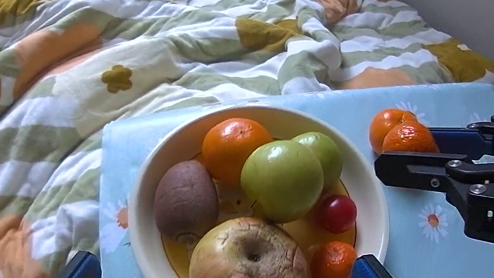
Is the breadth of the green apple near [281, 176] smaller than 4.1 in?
Yes
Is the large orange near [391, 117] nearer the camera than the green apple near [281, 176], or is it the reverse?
The green apple is closer to the camera.
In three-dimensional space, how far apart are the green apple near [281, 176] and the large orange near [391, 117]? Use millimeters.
About 161 mm apart.
